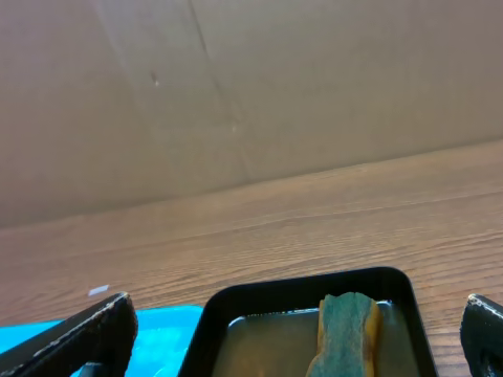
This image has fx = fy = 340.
Operator: How would the gripper need to translate, in its own coordinates, for its tips to touch the black tray at (300, 335)? Reply in plain English.
Robot: Should be 2 mm right, 181 mm down and 154 mm forward.
